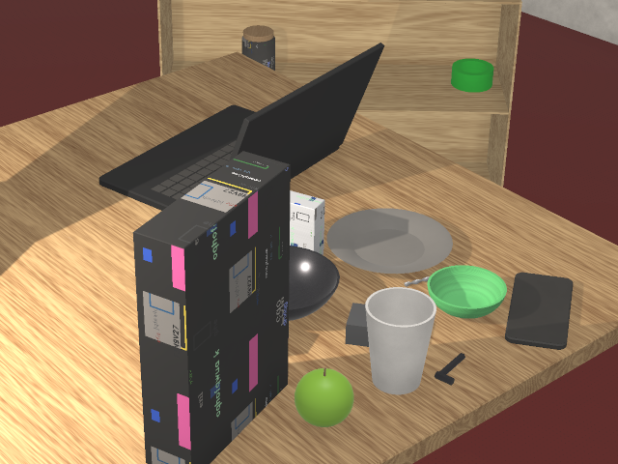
Please determine how far apart the spot at (6,20) and the phone at (540,311) are. Answer in m. No need to be exact.
3.4
If I drew a straight line from the box at (213,309) to the bowl at (466,291), how long would it be? Answer in m. No need to be exact.
0.5
Let me check the distance from the cup at (397,342) to the spot at (197,137). Answer in m. No need to be exact.
0.7
depth of the spot at (71,80) relative to the bowl at (466,291), how much more
Answer in m. No need to be exact.
2.6
By how much does the camera's distance to the spot at (6,20) exceed its distance to the spot at (135,345)? Answer in m. No need to be exact.
3.1
How far would I have to move to get from the spot at (87,78) to the spot at (135,345) in a straight line? Answer in m. No need to be exact.
2.8
So how far away from us is the spot at (527,78) in this picture? Answer in m. No need to be exact.
4.4
